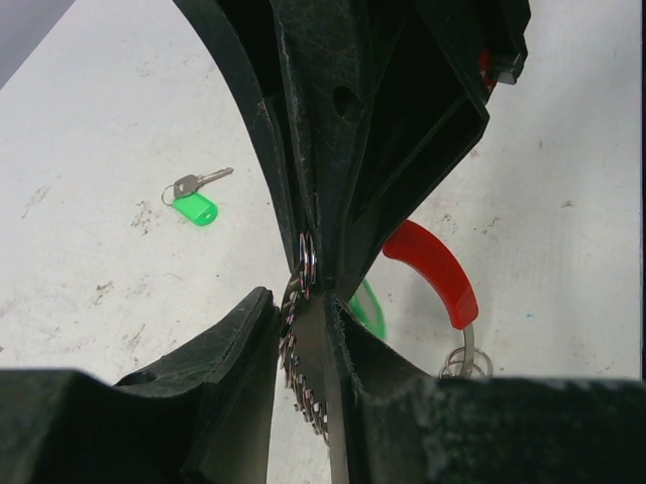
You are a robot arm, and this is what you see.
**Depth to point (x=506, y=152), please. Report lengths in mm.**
301 mm.

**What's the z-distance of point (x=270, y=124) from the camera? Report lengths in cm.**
I'd estimate 12.3 cm.

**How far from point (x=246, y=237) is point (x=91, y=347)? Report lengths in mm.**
About 138 mm apart.

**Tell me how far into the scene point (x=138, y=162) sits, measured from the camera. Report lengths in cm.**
About 40.5 cm.

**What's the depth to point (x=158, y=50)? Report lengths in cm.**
Roughly 50.0 cm.

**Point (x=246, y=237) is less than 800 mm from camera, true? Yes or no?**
yes

